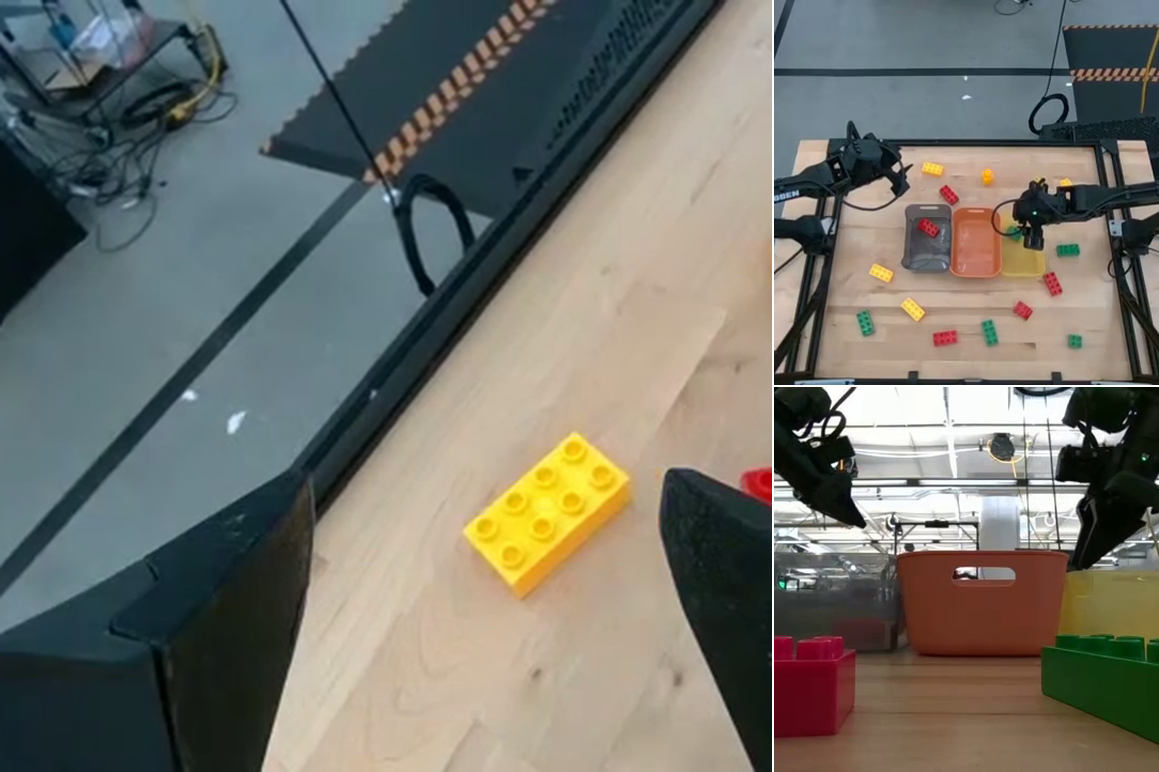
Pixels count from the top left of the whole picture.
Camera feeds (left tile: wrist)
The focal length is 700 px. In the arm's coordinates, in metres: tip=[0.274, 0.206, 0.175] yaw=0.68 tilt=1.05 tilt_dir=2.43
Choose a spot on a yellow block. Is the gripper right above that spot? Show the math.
Yellow block: pixel (545, 511)
Where the gripper would land: (600, 752)
Error right in the picture ≈ -0.006 m
Error up in the picture ≈ 0.085 m
Picture right, in the arm's axes = (cos(yaw), sin(yaw)) = (cos(0.68), sin(0.68)) = (0.778, 0.629)
Picture up, in the arm's axes = (-sin(yaw), cos(yaw)) = (-0.629, 0.778)
Move = error right × picture right + error up × picture up = -0.006 × (0.778, 0.629) + 0.085 × (-0.629, 0.778) = (-0.058, 0.062) m
Goal = tip + move = (0.274, 0.206) + (-0.058, 0.062) = (0.216, 0.268) m
Distance to move = √((-0.058)² + 0.062²) = 0.085 m
Lined up (within 0.02 m)? 0.085 ≥ 0.02, so no
